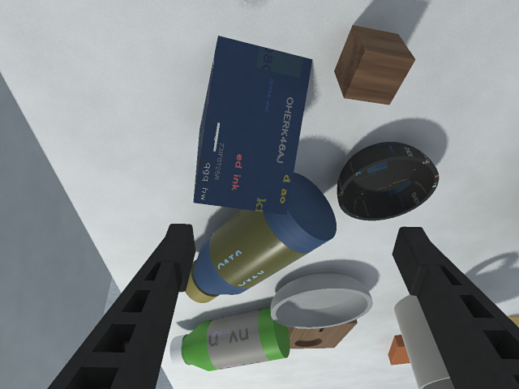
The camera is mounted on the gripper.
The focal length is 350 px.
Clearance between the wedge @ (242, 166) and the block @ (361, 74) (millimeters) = 11
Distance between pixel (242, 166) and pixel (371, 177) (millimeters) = 94
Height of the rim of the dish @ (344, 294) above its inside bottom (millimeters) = 16
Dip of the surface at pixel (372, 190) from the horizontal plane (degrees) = 0
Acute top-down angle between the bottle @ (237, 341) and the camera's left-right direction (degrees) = 22
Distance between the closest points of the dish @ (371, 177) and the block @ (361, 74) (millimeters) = 35
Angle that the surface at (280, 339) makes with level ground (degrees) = 88
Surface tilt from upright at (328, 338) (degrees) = 90
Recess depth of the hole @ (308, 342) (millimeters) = 6
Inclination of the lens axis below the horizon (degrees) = 40
